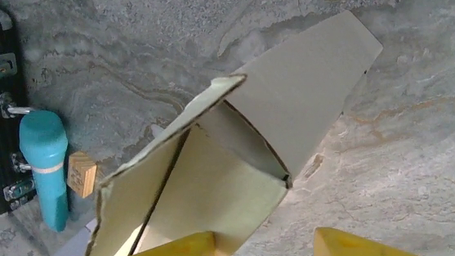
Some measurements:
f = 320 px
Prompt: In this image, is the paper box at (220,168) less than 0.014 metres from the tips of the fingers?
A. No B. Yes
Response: A

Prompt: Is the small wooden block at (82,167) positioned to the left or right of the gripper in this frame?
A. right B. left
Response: B

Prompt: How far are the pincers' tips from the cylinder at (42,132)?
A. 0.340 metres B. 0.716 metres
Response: A

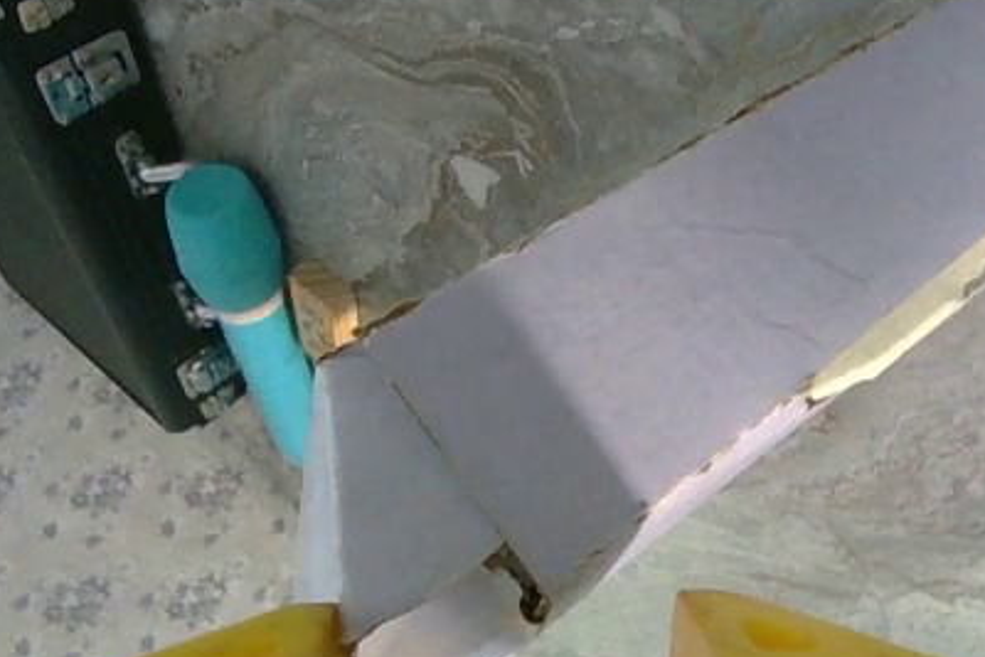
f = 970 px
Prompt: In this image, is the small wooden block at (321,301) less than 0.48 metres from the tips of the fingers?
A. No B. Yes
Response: B

